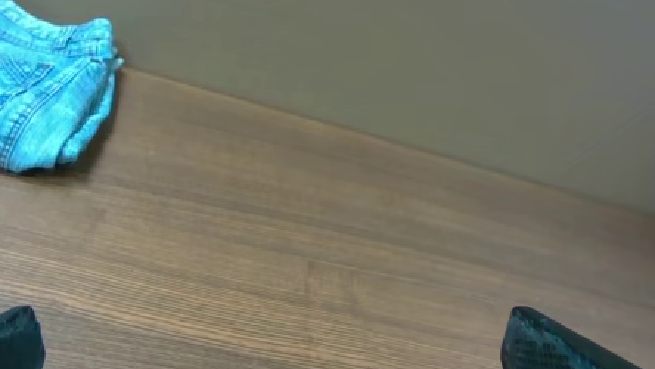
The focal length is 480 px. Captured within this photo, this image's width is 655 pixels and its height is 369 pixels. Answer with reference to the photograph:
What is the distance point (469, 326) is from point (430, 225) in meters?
0.130

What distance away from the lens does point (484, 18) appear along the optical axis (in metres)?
0.562

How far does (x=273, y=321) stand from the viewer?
1.072ft

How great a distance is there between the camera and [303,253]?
0.397 m

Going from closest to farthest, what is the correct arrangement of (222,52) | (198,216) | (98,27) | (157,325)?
(157,325)
(198,216)
(98,27)
(222,52)

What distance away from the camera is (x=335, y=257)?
16.02 inches

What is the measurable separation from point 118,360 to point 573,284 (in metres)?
0.441

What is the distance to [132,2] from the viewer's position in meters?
0.517

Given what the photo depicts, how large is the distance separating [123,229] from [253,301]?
0.361 feet

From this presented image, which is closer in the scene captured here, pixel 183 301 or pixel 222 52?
pixel 183 301

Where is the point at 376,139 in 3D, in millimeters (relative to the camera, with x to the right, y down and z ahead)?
(63, -59, 637)

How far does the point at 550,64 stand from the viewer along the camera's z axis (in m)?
0.601

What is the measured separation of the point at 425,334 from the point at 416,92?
13.05 inches

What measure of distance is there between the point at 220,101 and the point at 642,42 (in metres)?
0.505

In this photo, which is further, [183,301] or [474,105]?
[474,105]

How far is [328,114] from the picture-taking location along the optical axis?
2.029 ft

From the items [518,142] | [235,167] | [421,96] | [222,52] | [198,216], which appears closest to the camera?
[198,216]

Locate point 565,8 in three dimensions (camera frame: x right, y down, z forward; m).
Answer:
(0.269, -0.201, 0.563)

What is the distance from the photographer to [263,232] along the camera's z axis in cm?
40.0

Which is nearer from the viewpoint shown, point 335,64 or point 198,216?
point 198,216

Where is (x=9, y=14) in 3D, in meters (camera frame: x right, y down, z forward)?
(-0.341, -0.183, 0.470)

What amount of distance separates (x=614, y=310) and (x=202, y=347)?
1.346 ft

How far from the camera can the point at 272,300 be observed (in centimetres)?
34.1
